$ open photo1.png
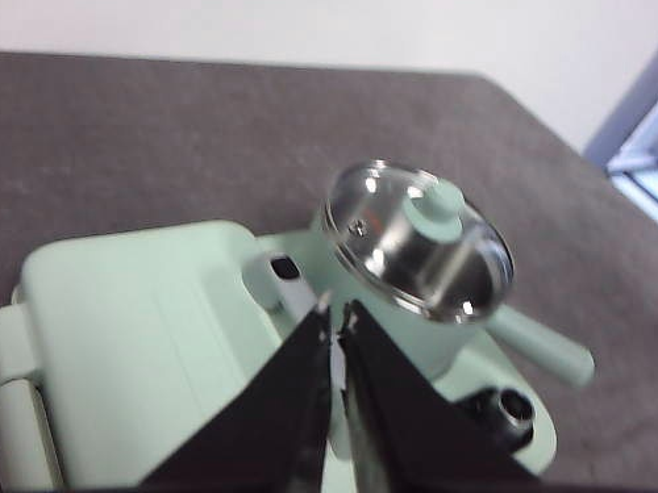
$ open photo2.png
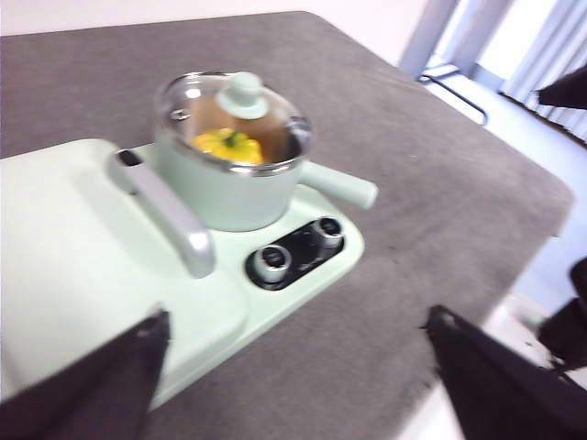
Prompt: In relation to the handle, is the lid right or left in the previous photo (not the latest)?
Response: Left.

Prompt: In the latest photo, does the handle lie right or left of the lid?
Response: Right.

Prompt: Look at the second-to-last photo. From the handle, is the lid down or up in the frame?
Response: Up.

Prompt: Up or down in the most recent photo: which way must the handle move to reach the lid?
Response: Up.

